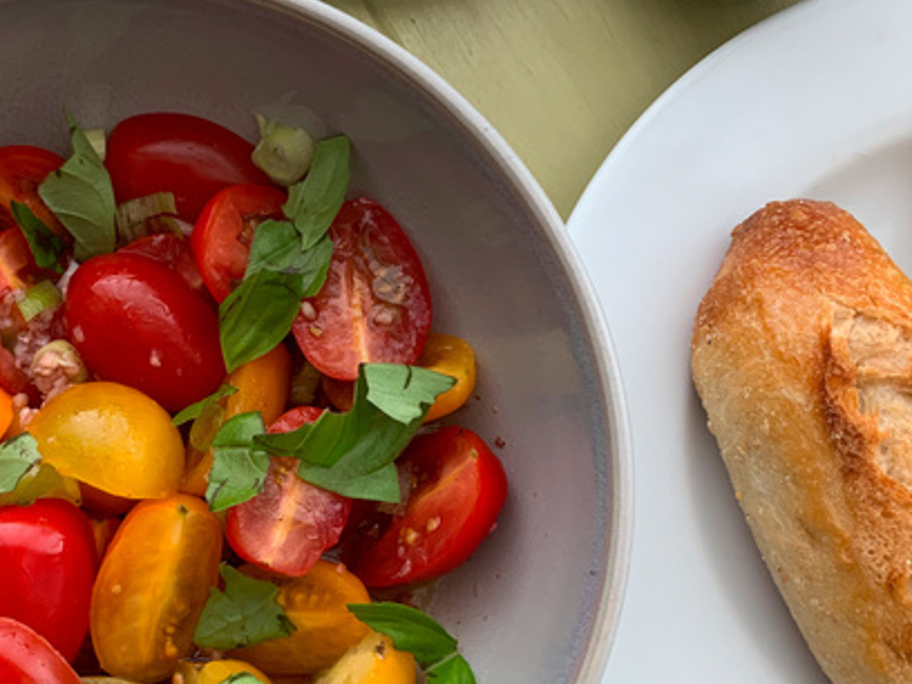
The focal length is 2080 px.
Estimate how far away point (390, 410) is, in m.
0.40
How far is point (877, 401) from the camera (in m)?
0.45
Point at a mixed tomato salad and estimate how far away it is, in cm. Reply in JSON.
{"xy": [121, 490], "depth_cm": 40.9}
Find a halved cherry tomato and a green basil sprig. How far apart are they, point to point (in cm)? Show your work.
Halved cherry tomato: pixel (155, 586), depth ≈ 40.5 cm
Green basil sprig: pixel (434, 669), depth ≈ 41.6 cm
Difference in the image plane ≈ 5.8 cm
Depth difference = 41.6 - 40.5 = 1.1 cm
Straight-line distance = √(difference in the image plane² + depth difference²) = √(5.8² + 1.1²) = 5.9 cm
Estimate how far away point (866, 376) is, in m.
0.45
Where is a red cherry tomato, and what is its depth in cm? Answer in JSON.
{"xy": [367, 296], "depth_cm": 42.6}
